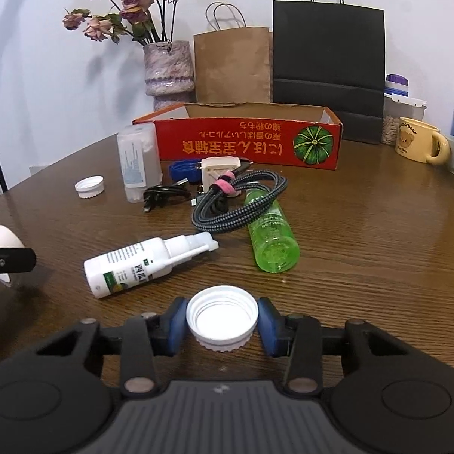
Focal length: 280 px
Query: Farther one, the white cap or the spray bottle?
Result: The spray bottle
Query: Would the spray bottle go between two walls 5.2 cm apart? (yes/no)
Result: Yes
